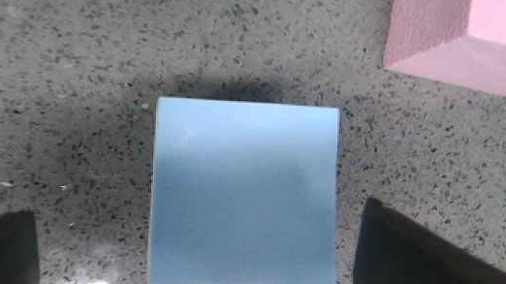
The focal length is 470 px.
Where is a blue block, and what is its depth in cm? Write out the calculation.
Pixel: (243, 194)
Endpoints: (152, 190), (336, 196)
Apparent size = sqrt((336 - 152)**2 + (196 - 190)**2) = 184 px
Physical size ~ 6.0 cm
Depth = focal length * physical size / apparent size = 470 * 6.0 / 184 = 15.3 cm
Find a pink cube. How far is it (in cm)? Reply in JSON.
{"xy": [454, 2], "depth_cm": 17.8}
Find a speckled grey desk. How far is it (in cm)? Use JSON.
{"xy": [31, 65], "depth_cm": 21.0}
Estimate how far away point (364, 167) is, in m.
0.22
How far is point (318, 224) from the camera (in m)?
0.16
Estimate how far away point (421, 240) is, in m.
0.08
